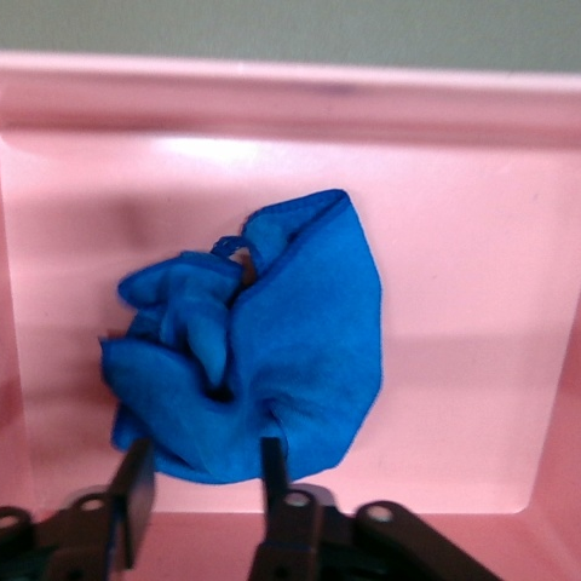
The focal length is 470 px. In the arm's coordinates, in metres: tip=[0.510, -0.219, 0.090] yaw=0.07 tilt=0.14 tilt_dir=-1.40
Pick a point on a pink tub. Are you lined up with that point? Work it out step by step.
Pink tub: pixel (17, 180)
Going straight down, the gripper lands at: (210, 393)
Offset right in the image ≈ -0.093 m
Offset up in the image ≈ 0.096 m
Image right, in the arm's axes = (cos(yaw), sin(yaw)) = (cos(0.07), sin(0.07)) = (0.998, 0.070)
Image up, in the arm's axes = (-sin(yaw), cos(yaw)) = (-0.070, 0.998)
Move = offset right * image right + offset up * image up = -0.093 * (0.998, 0.070) + 0.096 * (-0.070, 0.998) = (-0.100, 0.089) m
New position = tip + move = (0.510, -0.219) + (-0.100, 0.089) = (0.410, -0.130) m
Distance to move = sqrt((-0.100)^2 + 0.089^2) = 0.134 m
Lined up (within 0.02 m)? 0.134 >= 0.02, so no
